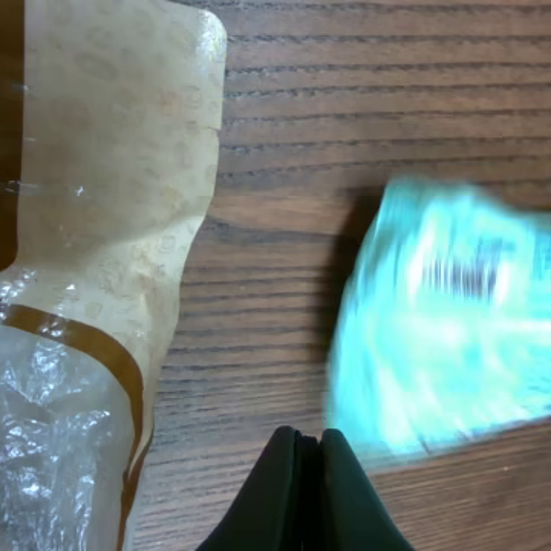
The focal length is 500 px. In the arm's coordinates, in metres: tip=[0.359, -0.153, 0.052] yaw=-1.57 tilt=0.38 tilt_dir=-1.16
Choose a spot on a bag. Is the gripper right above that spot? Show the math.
Bag: at (19, 124)
Spot straight below the gripper: (236, 331)
Offset right in the image ≈ -0.046 m
Offset up in the image ≈ 0.059 m
Image right, in the arm's axes = (cos(yaw), sin(yaw)) = (cos(-1.57), sin(-1.57)) = (0.001, -1.000)
Image up, in the arm's axes = (-sin(yaw), cos(yaw)) = (1.000, 0.001)
Move = offset right · image right + offset up · image up = -0.046 · (0.001, -1.000) + 0.059 · (1.000, 0.001) = (0.059, 0.046) m
New position = tip + move = (0.359, -0.153) + (0.059, 0.046) = (0.418, -0.107) m
Distance to move = √(0.059² + 0.046²) = 0.075 m
Lined up (within 0.02 m)? 0.075 ≥ 0.02, so no
